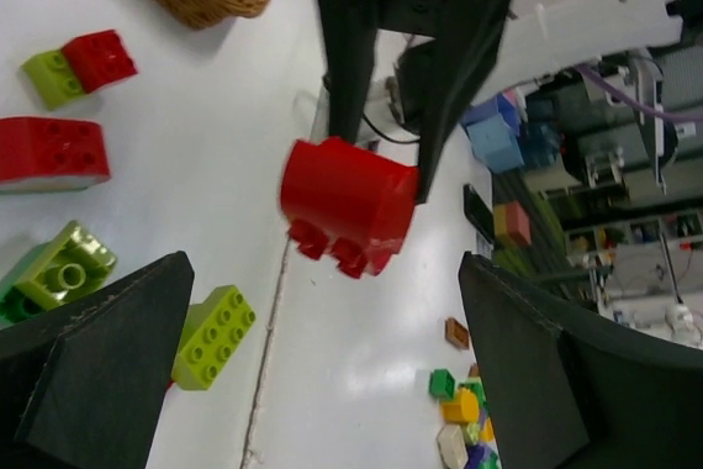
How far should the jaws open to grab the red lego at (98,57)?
1.3 inches

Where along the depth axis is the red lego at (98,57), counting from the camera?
11.7 inches

